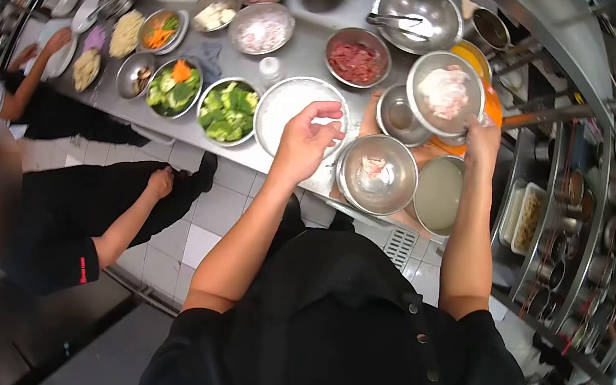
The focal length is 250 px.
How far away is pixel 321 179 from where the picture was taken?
0.654m

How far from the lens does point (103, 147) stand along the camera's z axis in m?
1.598

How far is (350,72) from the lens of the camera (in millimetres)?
609

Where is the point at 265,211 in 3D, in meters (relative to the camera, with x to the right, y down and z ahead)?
(-0.059, 0.027, 0.347)

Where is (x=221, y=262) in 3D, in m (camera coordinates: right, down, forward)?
(-0.133, 0.108, 0.365)

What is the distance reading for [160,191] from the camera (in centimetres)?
70.2

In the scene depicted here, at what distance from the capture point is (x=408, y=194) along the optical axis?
21.98 inches

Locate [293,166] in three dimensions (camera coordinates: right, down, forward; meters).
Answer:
(-0.020, -0.035, 0.333)

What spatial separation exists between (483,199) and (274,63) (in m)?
0.466

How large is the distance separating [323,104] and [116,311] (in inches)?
69.85

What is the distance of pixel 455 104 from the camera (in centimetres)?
41.3

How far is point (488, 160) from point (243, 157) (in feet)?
1.881

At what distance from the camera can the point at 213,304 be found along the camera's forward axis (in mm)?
324

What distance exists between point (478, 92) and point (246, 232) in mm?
479

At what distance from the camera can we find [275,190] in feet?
1.118

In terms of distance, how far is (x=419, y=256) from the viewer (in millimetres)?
1717
